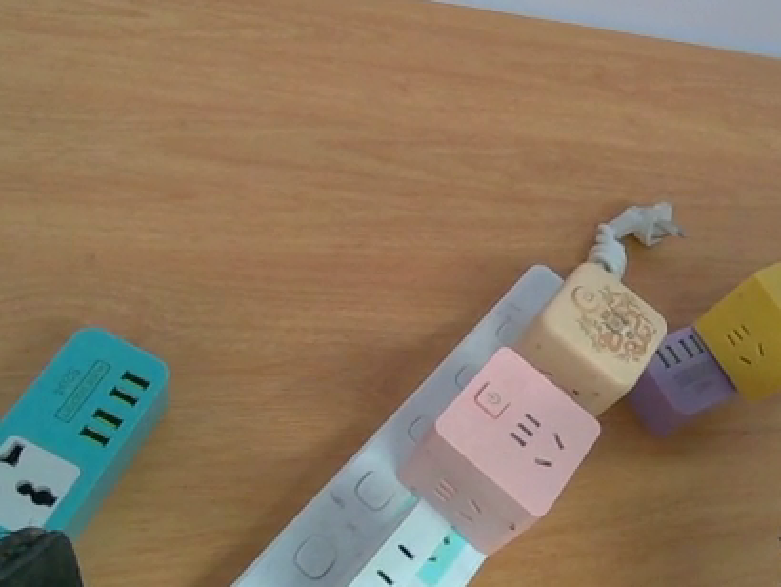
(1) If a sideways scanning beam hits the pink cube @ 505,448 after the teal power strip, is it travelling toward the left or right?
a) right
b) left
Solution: a
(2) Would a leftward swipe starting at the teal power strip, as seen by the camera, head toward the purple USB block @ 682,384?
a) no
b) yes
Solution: a
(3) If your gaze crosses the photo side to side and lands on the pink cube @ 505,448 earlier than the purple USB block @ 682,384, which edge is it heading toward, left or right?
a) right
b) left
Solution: a
